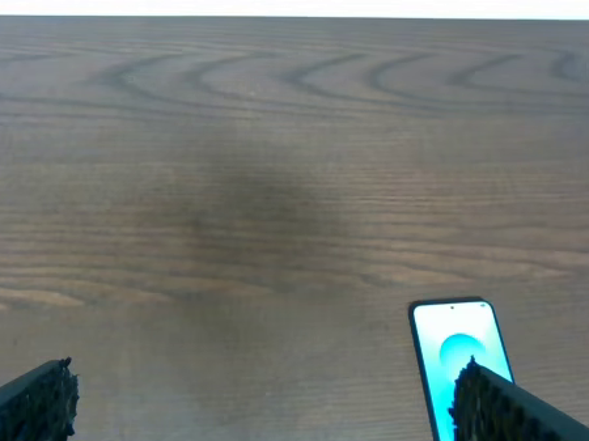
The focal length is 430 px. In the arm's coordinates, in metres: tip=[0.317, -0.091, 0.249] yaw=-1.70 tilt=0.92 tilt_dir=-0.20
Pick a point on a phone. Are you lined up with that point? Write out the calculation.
Phone: pixel (456, 331)
Where the gripper would land if lowered vertically: (234, 427)
Offset right in the picture ~ 0.186 m
Offset up in the picture ~ 0.077 m
Picture right, in the arm's axes = (cos(yaw), sin(yaw)) = (cos(-1.70), sin(-1.70)) = (-0.129, -0.992)
Picture up, in the arm's axes = (-sin(yaw), cos(yaw)) = (0.992, -0.129)
Move = offset right * picture right + offset up * picture up = 0.186 * (-0.129, -0.992) + 0.077 * (0.992, -0.129) = (0.052, -0.194) m
Goal = tip + move = (0.317, -0.091) + (0.052, -0.194) = (0.369, -0.285) m
Length of the move = sqrt(0.052**2 + (-0.194)**2) = 0.201 m
Lined up (within 0.02 m)? 0.201 >= 0.02, so no
